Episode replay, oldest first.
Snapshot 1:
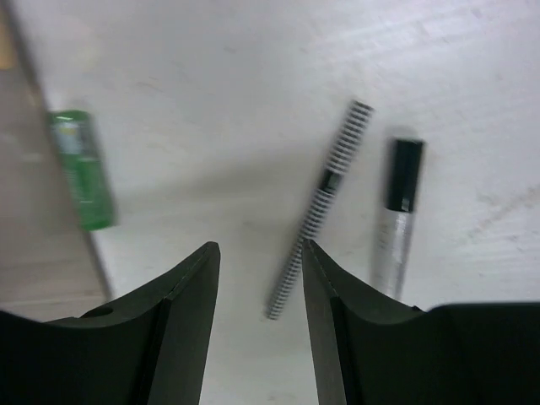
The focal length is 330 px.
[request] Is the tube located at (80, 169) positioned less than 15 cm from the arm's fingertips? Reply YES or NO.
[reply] YES.
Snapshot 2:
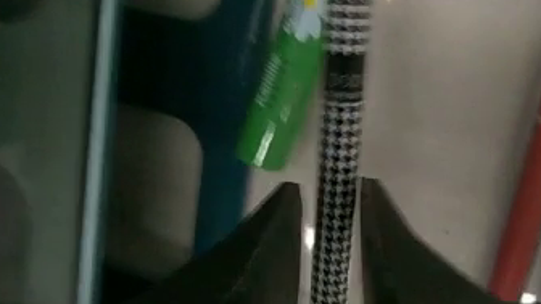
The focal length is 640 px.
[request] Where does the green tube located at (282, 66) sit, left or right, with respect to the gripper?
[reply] Left.
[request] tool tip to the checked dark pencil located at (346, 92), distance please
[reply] About 3.4 cm.
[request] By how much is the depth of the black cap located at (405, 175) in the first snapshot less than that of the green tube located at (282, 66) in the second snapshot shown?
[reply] 4.7 cm.
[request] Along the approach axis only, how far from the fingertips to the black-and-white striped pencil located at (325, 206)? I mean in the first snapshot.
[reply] About 3.1 cm.
